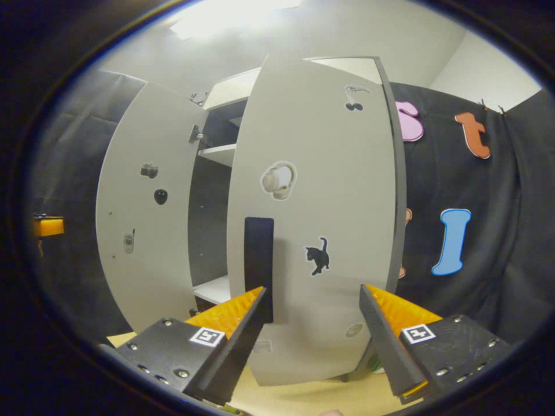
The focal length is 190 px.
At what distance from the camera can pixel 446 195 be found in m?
0.512

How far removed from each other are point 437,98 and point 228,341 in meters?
1.111

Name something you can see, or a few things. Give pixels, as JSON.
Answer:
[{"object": "cat sticker", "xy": [317, 256]}, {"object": "black handle", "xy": [259, 268]}, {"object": "headphone sticker", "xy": [278, 180]}]

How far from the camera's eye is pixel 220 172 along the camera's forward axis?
615mm

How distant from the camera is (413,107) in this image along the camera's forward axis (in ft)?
1.779

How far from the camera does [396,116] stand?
0.277 m

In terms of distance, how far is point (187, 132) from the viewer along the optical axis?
1.392ft

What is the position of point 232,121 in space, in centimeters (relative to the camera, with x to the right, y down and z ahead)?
(-17.6, -35.2, 59.1)

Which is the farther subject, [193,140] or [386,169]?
[193,140]

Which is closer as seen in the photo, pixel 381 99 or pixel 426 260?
pixel 381 99

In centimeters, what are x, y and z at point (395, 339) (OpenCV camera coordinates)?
(5.3, 7.4, 5.4)

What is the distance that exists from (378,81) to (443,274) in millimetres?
869

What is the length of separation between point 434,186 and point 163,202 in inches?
35.74

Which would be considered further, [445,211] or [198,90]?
[198,90]

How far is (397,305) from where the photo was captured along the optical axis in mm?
87

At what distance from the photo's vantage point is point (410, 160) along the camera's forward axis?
0.571 meters

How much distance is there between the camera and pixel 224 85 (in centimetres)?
46.9

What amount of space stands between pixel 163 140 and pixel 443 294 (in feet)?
3.962
